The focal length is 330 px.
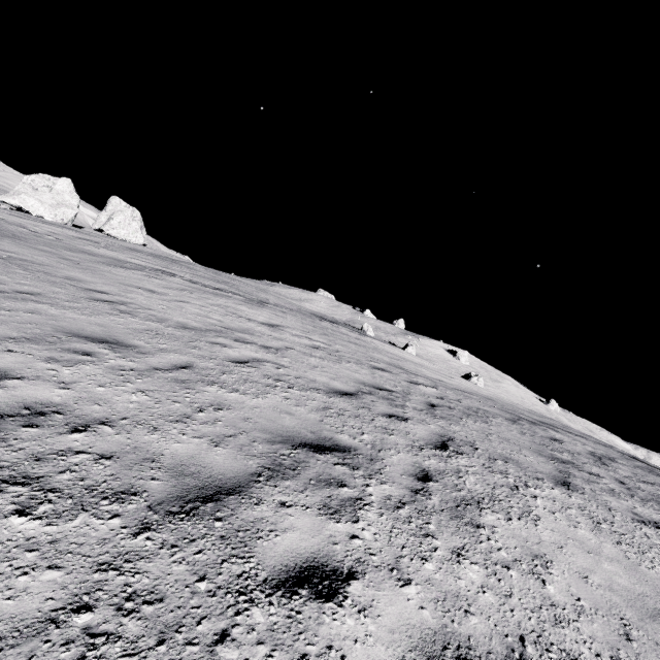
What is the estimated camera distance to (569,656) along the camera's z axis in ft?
8.08

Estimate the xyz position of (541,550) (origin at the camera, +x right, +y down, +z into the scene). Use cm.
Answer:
(231, 240, 360)

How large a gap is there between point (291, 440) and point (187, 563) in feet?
6.85

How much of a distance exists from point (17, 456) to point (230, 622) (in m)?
2.21

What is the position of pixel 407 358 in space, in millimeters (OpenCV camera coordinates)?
(4287, 1562, 18172)

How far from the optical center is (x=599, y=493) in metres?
5.80

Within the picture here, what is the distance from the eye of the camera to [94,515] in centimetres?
242

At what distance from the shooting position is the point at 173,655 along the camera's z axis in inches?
69.2

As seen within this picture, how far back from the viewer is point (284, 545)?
2662mm

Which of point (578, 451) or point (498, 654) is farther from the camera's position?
point (578, 451)

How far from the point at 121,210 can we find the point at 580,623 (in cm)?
6156

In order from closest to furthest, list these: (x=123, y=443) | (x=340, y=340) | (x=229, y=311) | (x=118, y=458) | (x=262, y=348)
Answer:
(x=118, y=458) → (x=123, y=443) → (x=262, y=348) → (x=229, y=311) → (x=340, y=340)

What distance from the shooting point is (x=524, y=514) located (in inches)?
166

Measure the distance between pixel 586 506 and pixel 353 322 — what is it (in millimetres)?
73566

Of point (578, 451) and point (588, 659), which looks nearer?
point (588, 659)

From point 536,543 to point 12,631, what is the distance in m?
4.48

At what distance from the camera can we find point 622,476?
7.62 meters

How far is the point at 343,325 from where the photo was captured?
25.1m

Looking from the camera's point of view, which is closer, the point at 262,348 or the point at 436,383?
the point at 262,348

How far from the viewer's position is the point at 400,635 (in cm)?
223

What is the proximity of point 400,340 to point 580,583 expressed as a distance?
229 feet

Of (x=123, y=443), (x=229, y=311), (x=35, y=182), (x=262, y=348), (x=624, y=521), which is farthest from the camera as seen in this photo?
(x=35, y=182)

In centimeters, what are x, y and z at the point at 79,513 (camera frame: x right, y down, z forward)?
(-182, 133, 240)
